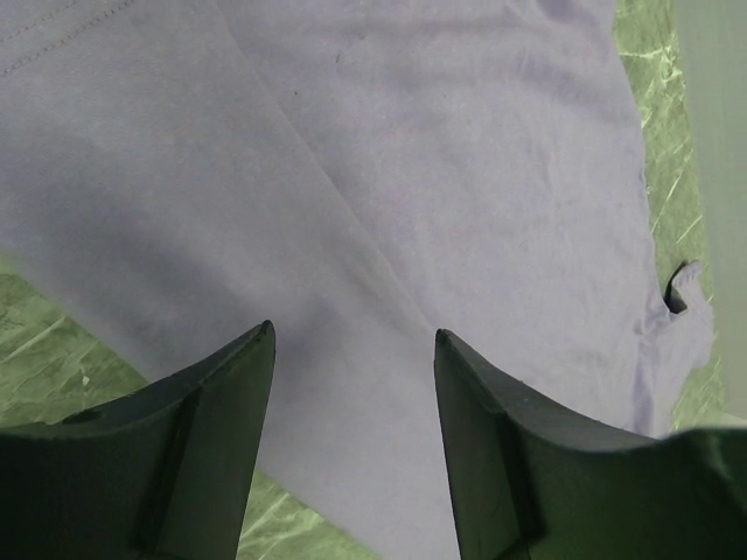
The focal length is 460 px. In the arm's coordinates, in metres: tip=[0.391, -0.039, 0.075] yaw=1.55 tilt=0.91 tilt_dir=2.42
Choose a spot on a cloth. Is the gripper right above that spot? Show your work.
Cloth: pixel (367, 175)
Spot straight below the gripper: (268, 298)
Gap right in the image ~ 0.051 m
Gap up in the image ~ 0.051 m
Image right, in the arm's axes = (cos(yaw), sin(yaw)) = (cos(1.55), sin(1.55)) = (0.021, 1.000)
Image up, in the arm's axes = (-sin(yaw), cos(yaw)) = (-1.000, 0.021)
Move = gap right * image right + gap up * image up = 0.051 * (0.021, 1.000) + 0.051 * (-1.000, 0.021) = (-0.050, 0.052) m
Target = tip + move = (0.391, -0.039) + (-0.050, 0.052) = (0.341, 0.013) m
Distance to move = sqrt((-0.050)**2 + 0.052**2) = 0.072 m
Lined up (within 0.02 m)? 0.072 >= 0.02, so no
